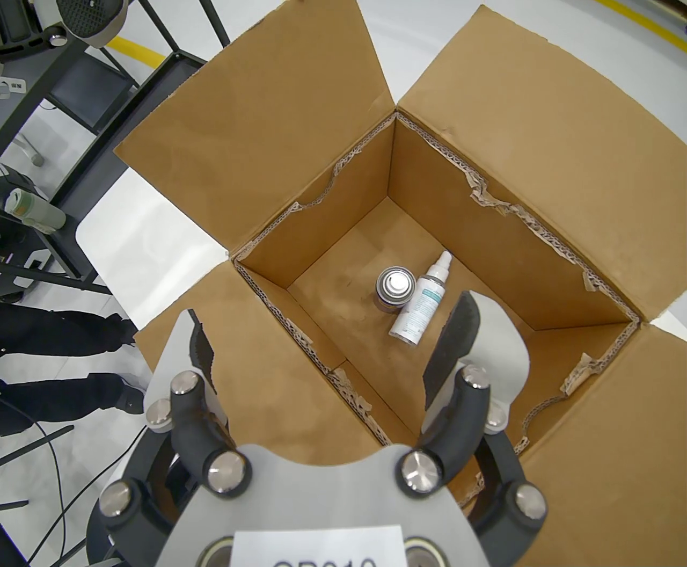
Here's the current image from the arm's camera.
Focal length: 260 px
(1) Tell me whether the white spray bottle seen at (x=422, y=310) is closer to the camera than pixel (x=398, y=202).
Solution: yes
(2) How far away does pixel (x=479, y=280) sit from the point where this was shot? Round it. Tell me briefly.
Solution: Pixel (x=479, y=280) is at a depth of 15 inches.
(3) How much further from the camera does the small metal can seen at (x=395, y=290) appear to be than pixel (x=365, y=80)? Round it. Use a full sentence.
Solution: Along the optical axis, the small metal can seen at (x=395, y=290) is offset behind pixel (x=365, y=80) by 3 inches.
